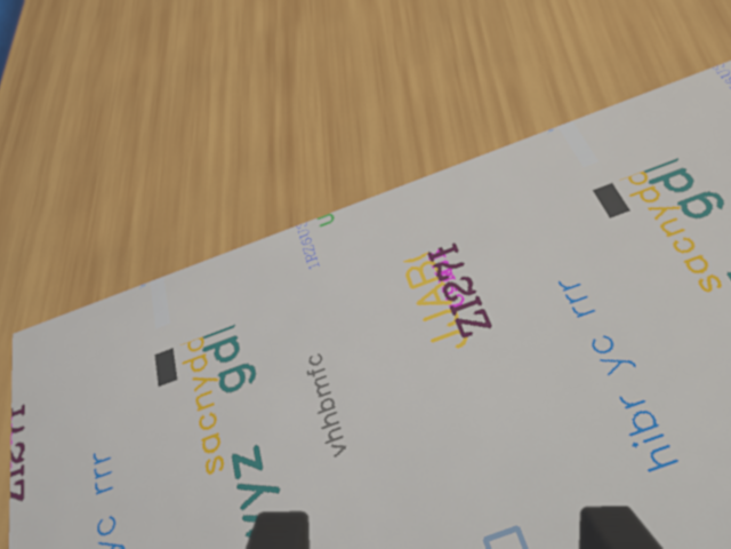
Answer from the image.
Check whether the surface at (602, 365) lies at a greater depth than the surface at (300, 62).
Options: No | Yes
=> No
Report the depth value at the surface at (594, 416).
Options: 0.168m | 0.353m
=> 0.168m
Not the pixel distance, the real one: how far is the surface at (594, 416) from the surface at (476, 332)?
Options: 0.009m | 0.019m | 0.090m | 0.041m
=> 0.041m
